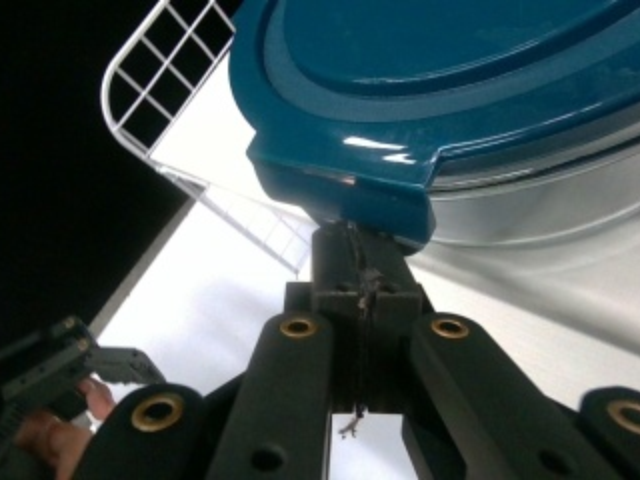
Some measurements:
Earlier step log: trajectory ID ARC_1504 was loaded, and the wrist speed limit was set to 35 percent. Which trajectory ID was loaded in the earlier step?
ARC_1504
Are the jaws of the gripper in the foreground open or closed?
The gripper's jaws look closed, with their tips together at the edge of the lid.
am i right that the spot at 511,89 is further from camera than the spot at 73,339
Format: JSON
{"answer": false}
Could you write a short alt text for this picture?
A black robotic gripper reaches toward a round container with a blue-green lid, near a white wire rack.
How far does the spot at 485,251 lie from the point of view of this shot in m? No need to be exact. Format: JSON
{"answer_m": 0.33}
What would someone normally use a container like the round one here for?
It is normally used for storing things, such as food, under a cover.
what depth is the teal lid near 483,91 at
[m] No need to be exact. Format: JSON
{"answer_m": 0.10}
